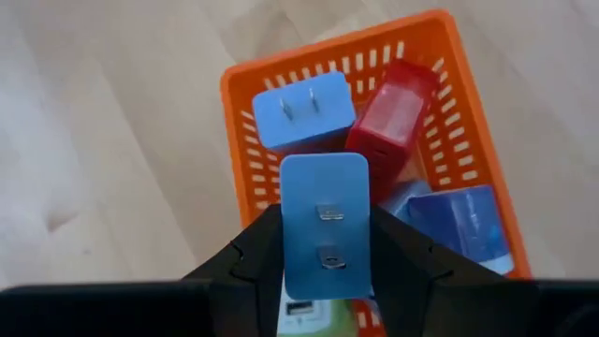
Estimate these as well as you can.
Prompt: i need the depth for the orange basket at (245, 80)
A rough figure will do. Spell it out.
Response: Fifteen centimetres

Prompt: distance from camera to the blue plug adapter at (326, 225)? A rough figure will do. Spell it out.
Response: Nine centimetres

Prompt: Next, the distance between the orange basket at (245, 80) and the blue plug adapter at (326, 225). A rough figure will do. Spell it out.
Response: Nine centimetres

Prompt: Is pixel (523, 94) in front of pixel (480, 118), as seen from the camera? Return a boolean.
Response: False

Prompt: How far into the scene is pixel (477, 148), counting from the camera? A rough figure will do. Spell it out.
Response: Thirteen centimetres

